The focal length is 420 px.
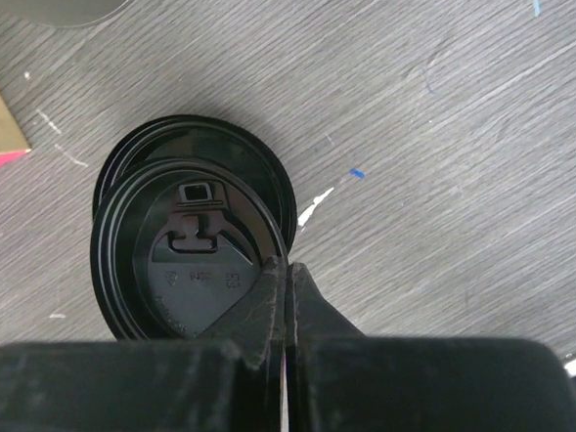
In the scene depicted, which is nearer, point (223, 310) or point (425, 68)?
point (223, 310)

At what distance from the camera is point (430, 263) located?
22.9 cm

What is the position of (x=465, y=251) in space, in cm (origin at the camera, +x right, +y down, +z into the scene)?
(9.6, 1.9, 22.6)

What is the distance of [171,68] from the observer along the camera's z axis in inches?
8.48

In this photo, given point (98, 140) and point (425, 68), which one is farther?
point (98, 140)

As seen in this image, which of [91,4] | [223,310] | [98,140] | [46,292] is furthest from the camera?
[46,292]

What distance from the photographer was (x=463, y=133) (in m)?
0.212

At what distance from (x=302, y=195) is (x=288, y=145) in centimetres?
2.8

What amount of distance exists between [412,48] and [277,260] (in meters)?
0.131

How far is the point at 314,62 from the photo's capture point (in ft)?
0.688

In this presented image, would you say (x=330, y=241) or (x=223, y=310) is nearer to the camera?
(x=223, y=310)

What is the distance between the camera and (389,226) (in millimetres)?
226

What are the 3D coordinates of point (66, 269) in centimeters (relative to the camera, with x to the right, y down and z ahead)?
(-12.8, 3.1, 24.6)

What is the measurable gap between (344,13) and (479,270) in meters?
0.151

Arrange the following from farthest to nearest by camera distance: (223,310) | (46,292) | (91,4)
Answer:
(46,292) → (91,4) → (223,310)

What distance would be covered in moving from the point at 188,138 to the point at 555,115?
18.1 cm

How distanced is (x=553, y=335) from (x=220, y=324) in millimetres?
222

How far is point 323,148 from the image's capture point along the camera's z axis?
0.219 m

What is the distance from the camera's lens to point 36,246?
24.4 cm

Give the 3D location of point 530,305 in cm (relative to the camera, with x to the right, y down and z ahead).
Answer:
(13.5, 5.0, 23.0)

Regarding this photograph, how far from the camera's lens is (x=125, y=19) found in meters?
0.211

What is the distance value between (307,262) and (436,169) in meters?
0.084

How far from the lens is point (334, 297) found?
0.779ft
